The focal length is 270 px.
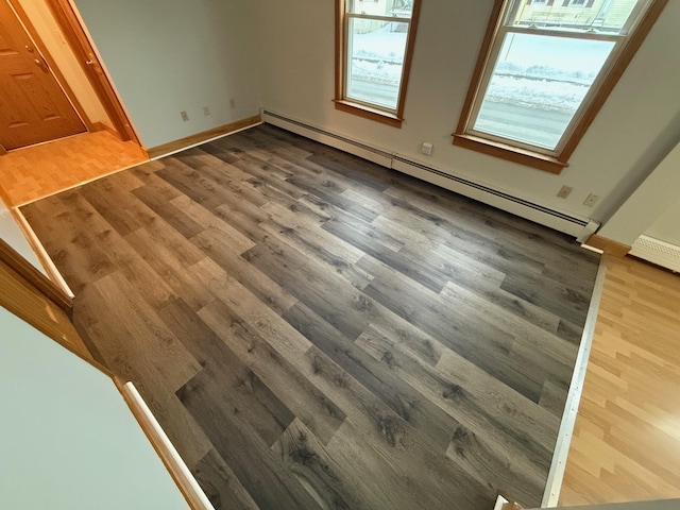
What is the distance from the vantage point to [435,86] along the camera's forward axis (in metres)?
2.34

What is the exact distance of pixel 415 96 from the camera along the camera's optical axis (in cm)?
247

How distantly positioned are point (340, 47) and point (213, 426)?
3195mm

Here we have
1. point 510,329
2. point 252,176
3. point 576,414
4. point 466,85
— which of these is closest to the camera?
point 576,414

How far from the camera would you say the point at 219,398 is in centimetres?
132

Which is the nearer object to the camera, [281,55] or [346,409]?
[346,409]

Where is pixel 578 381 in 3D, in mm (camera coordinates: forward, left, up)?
(1438, -1253, -667)

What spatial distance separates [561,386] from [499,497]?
0.67 meters

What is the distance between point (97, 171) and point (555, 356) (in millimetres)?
4078

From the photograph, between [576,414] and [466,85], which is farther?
[466,85]

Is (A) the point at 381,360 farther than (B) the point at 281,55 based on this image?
No

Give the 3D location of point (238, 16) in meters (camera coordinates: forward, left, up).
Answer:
(3.06, 1.13, 2.67)

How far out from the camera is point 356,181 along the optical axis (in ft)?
9.23

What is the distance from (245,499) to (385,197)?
91.1 inches

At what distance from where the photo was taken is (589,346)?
62.2 inches

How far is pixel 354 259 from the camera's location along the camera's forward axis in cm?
202

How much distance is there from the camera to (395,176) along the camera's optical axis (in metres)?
2.90

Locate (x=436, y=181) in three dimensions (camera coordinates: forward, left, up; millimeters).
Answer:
(2748, -965, 741)

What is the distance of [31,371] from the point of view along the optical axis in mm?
463

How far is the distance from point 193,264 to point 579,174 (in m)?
2.91

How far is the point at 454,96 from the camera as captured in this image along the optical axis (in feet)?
7.53

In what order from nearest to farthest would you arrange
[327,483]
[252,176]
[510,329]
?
[327,483]
[510,329]
[252,176]

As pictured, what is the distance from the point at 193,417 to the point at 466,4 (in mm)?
3036
